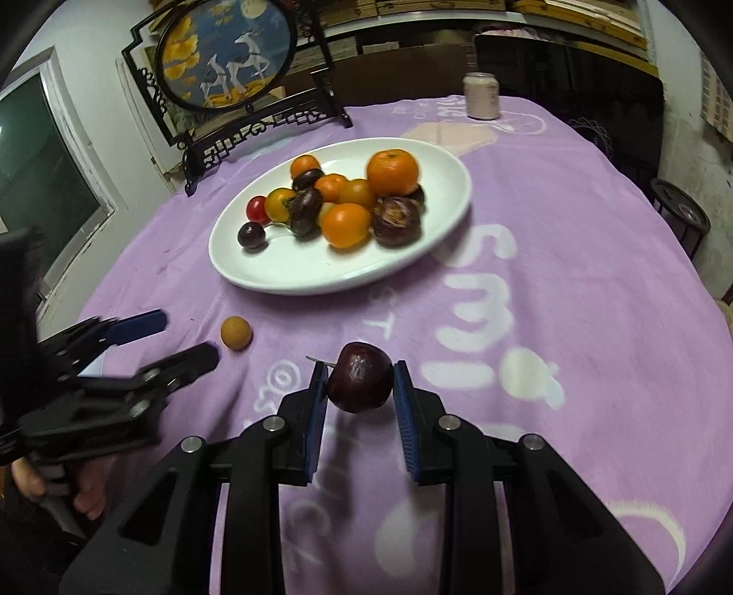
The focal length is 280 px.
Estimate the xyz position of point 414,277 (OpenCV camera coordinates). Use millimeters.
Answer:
(37, -16, 202)

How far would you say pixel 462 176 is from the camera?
22.2 cm

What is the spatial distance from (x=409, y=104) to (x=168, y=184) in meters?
1.36

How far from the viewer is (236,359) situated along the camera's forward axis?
0.625 ft

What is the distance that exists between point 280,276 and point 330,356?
0.09 metres

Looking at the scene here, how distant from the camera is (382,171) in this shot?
0.20 metres

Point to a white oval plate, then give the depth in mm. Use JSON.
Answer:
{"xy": [284, 275], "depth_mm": 227}

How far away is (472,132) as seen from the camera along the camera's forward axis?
353 millimetres

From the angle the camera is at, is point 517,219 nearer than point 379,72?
Yes

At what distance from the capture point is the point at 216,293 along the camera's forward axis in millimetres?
244

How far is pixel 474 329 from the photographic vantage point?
0.530 ft

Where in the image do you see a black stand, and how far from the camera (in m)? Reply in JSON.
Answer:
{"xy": [257, 123], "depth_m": 0.511}

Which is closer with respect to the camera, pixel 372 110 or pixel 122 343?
pixel 122 343

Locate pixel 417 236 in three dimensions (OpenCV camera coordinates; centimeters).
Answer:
(4.3, -4.9, 21.5)

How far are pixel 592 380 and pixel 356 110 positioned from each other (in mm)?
693

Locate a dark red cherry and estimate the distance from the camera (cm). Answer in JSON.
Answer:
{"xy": [359, 377], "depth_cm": 11.2}

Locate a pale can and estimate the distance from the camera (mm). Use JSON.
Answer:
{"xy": [481, 96], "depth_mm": 367}

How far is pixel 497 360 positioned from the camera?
14.4 cm

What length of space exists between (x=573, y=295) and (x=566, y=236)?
65mm

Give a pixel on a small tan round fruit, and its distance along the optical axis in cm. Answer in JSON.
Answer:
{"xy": [235, 332], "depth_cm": 18.8}

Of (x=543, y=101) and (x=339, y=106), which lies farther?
(x=543, y=101)

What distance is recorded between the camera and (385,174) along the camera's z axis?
0.20 metres
